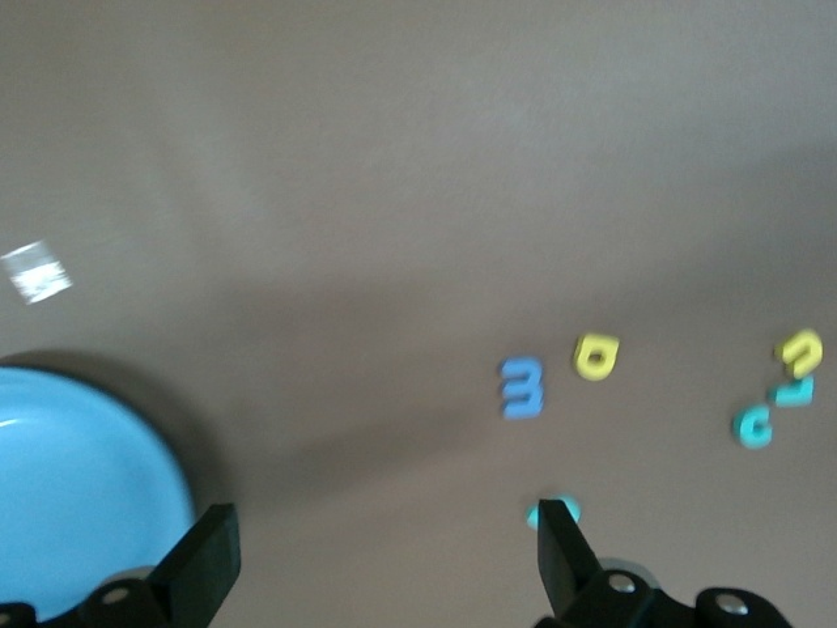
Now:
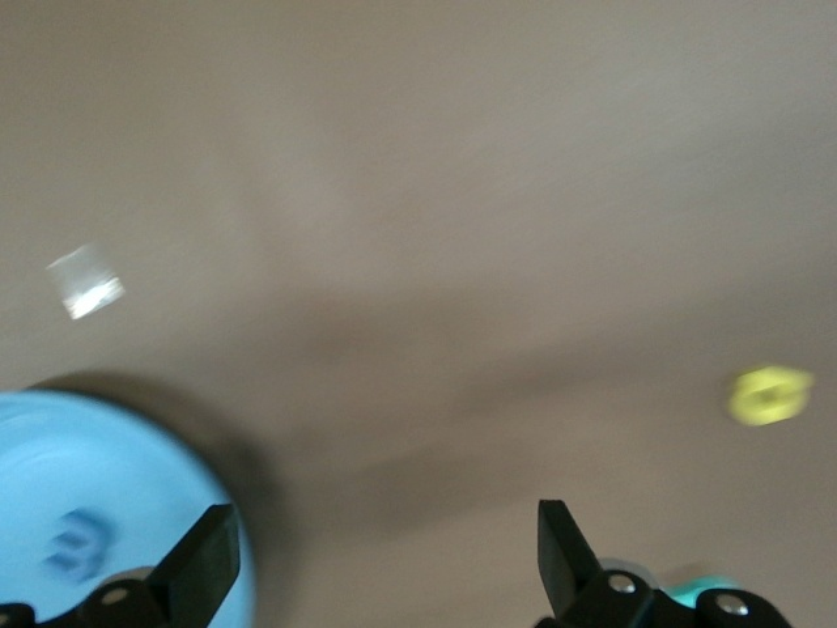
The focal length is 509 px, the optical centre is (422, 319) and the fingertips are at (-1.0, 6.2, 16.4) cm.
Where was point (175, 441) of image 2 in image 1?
[130, 413]
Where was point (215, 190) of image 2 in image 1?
[149, 193]
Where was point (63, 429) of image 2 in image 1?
[26, 401]
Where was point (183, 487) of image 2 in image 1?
[139, 453]
